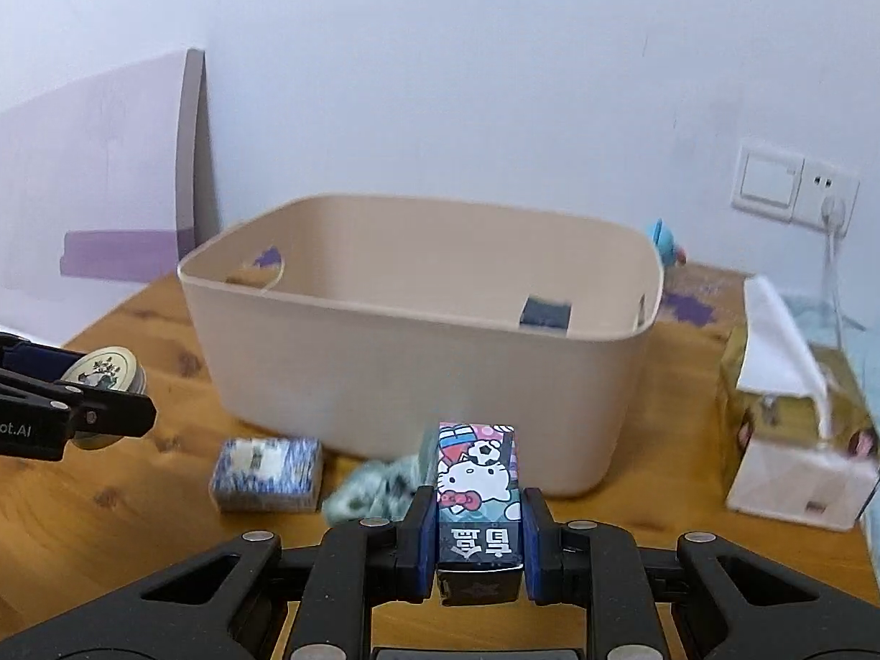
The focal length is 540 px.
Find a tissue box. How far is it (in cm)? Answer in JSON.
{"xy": [259, 474], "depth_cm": 29.0}
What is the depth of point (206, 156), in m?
0.746
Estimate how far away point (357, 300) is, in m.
0.488
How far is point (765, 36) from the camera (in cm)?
48.6
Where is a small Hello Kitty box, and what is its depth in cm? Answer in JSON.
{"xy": [478, 496], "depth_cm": 12.4}
